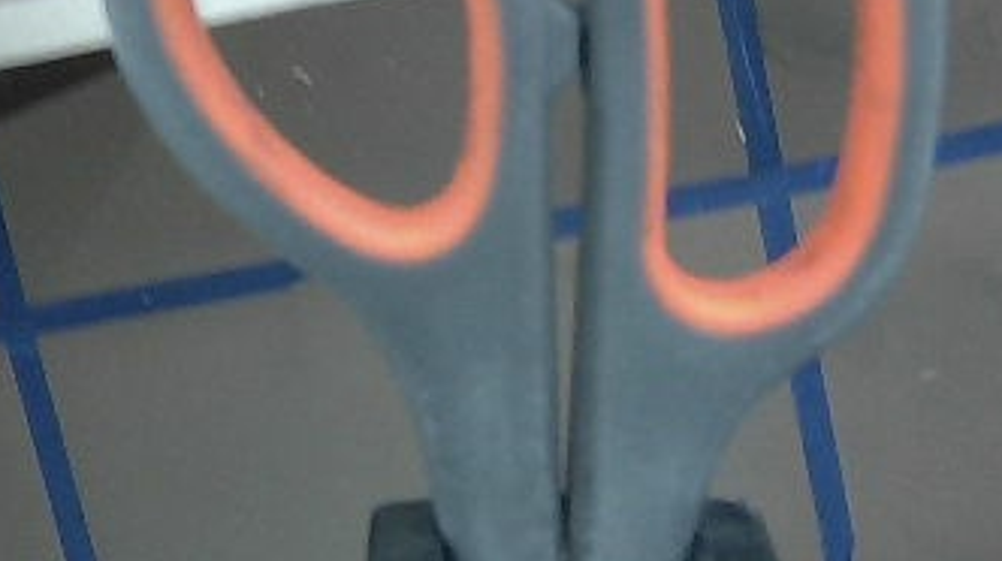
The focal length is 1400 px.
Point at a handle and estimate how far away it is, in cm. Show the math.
Pixel: (683, 348)
Opposite edges: (590, 126), (937, 114)
Size in pixels = √((937 − 590)² + (126 − 114)²) = 347 px
True size ≈ 3.4 cm
Distance = focal length × true size ÷ size in pixels = 1400 × 3.4 ÷ 347 = 13.7 cm
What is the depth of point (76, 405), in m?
0.45
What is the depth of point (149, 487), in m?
0.45
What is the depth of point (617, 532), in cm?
14.8
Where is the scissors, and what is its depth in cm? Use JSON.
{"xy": [562, 553], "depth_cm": 15.2}
